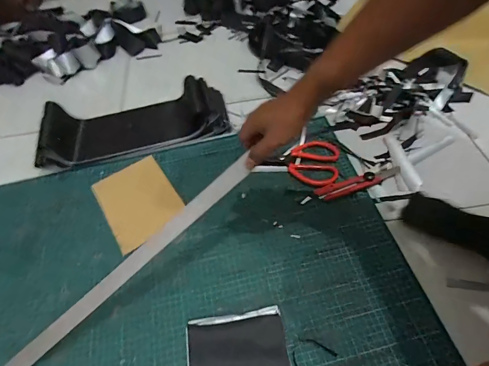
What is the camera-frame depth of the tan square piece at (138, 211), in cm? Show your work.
Edges: (107, 222), (174, 188)
Real span across the view ≈ 15.5 cm
Span in pixels = √((174 - 107)² + (222 - 188)²) = 75 px
Focal length ≈ 310 px
Depth = focal length · real span / span in pixels = 310 · 15.5 / 75 = 64.1 cm
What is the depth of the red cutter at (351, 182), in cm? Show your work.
Edges: (317, 197), (398, 170)
Real span across the view ≈ 17.4 cm
Span in pixels = √((398 - 317)² + (197 - 170)²) = 85 px
Depth = focal length · real span / span in pixels = 310 · 17.4 / 85 = 63.5 cm
